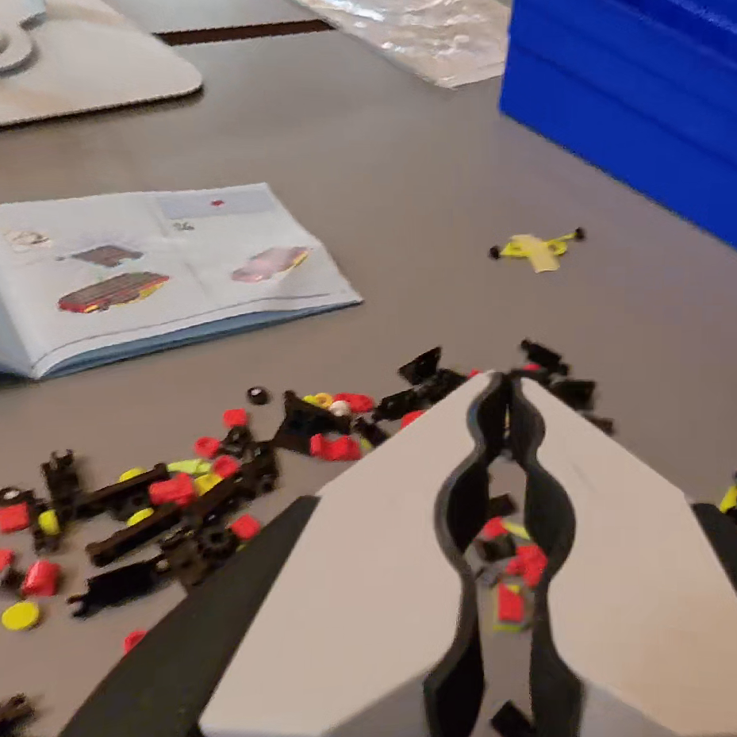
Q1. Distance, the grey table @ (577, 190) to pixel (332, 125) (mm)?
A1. Best guess: 168 millimetres.

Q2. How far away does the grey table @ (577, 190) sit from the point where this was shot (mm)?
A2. Estimated at 442 millimetres.

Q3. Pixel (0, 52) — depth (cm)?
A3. Maybe 43 centimetres.

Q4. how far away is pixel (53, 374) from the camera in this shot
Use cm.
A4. 27 centimetres or so.

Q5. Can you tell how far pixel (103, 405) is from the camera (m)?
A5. I'd estimate 0.26 metres.

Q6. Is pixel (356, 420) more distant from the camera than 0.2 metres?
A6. Yes

